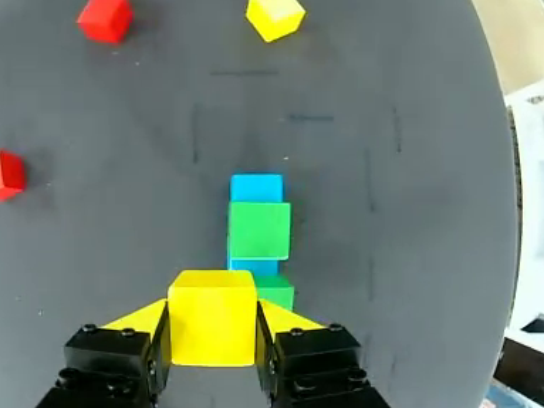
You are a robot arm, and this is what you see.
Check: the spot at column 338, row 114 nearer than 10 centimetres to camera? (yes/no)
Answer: no
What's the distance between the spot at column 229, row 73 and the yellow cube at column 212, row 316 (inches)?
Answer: 7.0 inches
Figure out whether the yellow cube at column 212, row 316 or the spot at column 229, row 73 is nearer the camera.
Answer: the yellow cube at column 212, row 316
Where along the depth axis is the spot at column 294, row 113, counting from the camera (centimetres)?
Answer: 21.5 centimetres
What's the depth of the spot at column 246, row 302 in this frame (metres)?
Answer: 0.094 metres
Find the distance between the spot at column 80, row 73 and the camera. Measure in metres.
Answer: 0.187 metres
